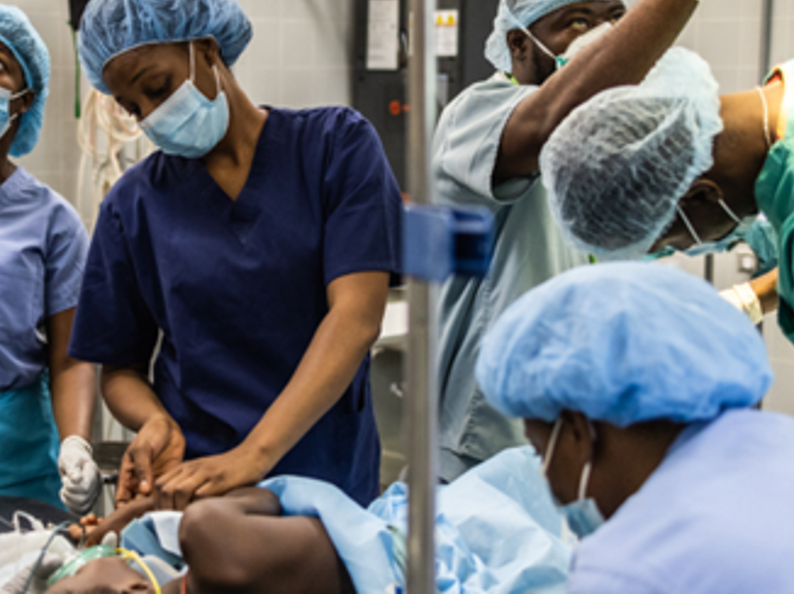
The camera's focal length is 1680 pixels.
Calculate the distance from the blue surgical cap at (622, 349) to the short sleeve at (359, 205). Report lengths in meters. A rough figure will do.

0.7 metres

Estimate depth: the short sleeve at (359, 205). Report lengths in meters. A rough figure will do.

2.1 metres

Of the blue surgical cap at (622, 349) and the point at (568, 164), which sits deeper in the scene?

the point at (568, 164)

